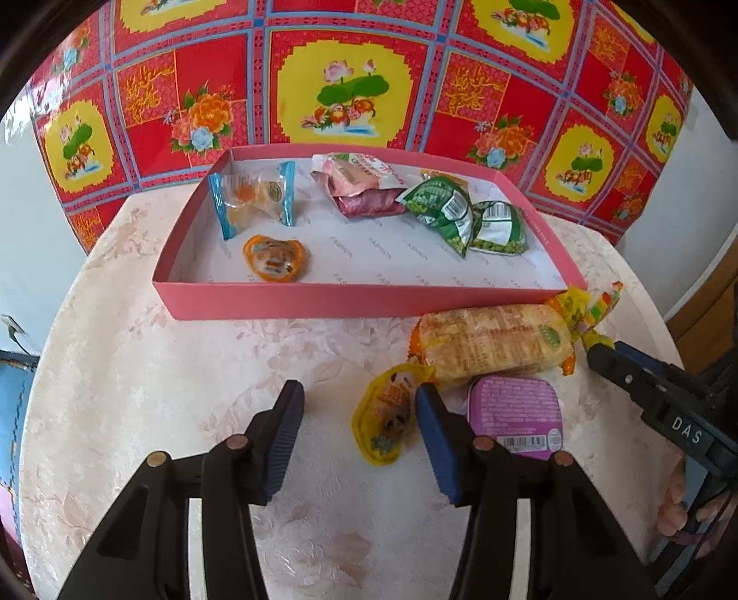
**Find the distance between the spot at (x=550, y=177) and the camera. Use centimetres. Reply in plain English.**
The spot at (x=550, y=177) is at a depth of 25.2 cm.

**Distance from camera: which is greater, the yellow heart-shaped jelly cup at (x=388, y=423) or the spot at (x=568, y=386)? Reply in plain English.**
Between the yellow heart-shaped jelly cup at (x=388, y=423) and the spot at (x=568, y=386), the one lying at greater depth is the spot at (x=568, y=386).

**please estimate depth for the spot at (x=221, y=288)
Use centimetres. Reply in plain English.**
The distance between the camera and the spot at (x=221, y=288) comes out to 12.0 cm.

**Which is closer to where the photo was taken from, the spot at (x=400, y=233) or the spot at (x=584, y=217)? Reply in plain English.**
In the comparison between the spot at (x=400, y=233) and the spot at (x=584, y=217), the closer to the camera is the spot at (x=400, y=233).

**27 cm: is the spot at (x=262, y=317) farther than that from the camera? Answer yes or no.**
no

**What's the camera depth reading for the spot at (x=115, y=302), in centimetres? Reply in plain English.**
Looking through the camera, the spot at (x=115, y=302) is about 13.7 cm away.

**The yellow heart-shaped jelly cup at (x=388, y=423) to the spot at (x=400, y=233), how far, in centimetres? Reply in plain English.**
A straight line from the yellow heart-shaped jelly cup at (x=388, y=423) to the spot at (x=400, y=233) would be 14.3 cm long.

